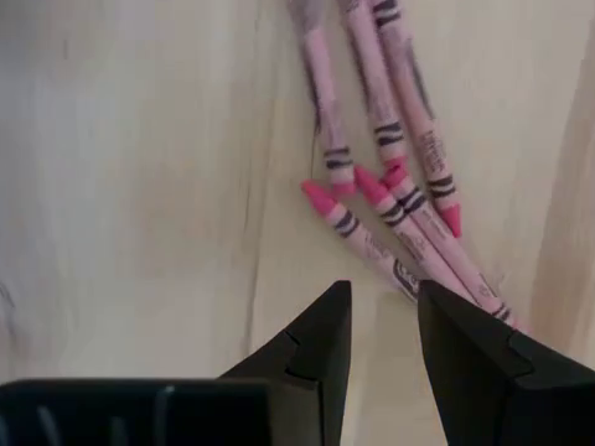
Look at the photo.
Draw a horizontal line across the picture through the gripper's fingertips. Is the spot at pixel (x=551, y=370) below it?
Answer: yes
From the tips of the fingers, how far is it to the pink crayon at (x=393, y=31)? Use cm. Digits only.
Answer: 8.4
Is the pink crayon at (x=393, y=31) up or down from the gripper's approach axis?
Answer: up
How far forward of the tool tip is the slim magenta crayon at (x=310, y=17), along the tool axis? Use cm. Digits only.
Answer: 4.5
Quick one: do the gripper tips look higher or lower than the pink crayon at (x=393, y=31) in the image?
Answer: lower
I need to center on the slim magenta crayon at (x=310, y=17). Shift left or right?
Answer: left
